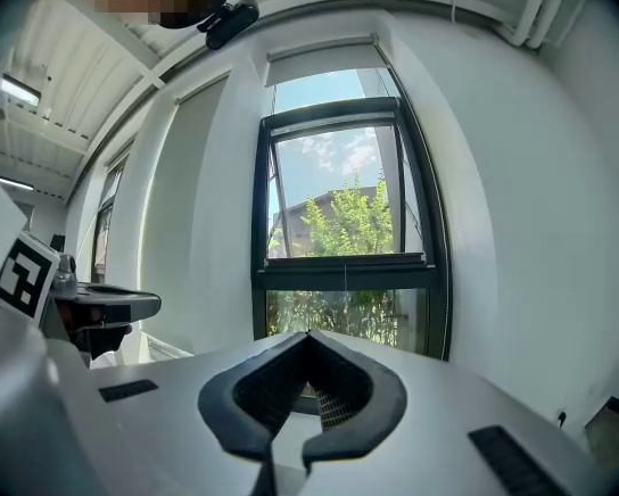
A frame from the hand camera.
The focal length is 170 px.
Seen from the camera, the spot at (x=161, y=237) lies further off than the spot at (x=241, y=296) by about 19.1 centimetres.
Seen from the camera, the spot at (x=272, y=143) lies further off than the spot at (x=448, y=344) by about 40.1 centimetres.
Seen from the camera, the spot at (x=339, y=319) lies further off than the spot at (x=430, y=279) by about 23.1 centimetres.
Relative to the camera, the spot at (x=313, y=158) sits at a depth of 87.6 centimetres.
